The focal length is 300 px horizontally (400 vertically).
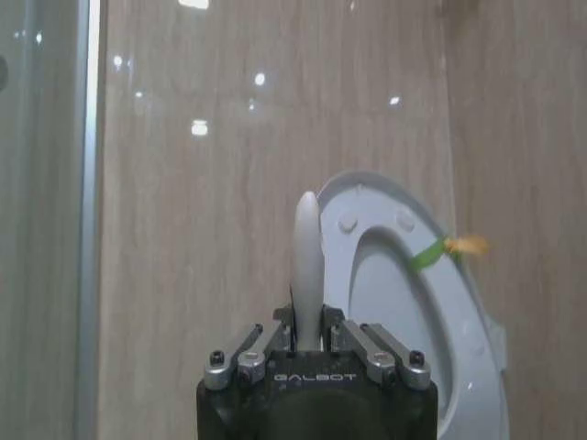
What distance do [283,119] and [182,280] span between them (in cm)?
47.3

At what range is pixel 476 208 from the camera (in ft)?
3.601

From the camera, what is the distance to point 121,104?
2.618ft

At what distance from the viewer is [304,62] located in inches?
38.80

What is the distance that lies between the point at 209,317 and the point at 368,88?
30.91 inches

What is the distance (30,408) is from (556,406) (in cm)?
124.2

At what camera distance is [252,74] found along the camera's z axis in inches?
36.36

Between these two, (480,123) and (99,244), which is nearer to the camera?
(99,244)

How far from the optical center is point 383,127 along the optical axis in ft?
3.518

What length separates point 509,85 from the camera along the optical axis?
957 mm

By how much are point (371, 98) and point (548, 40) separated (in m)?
0.507

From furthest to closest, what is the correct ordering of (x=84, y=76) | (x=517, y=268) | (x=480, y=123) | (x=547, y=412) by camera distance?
(x=480, y=123) → (x=517, y=268) → (x=547, y=412) → (x=84, y=76)

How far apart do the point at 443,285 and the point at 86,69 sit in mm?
947

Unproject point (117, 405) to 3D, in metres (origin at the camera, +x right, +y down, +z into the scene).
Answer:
(-0.449, 0.342, 0.725)

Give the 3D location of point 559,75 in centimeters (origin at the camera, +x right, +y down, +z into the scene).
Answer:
(72.5, -30.4, 82.1)

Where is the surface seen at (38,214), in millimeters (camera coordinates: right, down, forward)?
(-551, -12, 620)

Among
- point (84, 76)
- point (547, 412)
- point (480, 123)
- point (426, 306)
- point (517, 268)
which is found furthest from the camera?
point (480, 123)

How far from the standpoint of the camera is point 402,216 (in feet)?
2.135

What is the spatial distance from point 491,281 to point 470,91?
0.527 metres

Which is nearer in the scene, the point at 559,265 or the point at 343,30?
the point at 559,265

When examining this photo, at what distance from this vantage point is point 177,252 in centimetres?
80.4

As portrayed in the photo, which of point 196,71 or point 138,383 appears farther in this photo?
point 196,71

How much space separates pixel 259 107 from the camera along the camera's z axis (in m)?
0.920
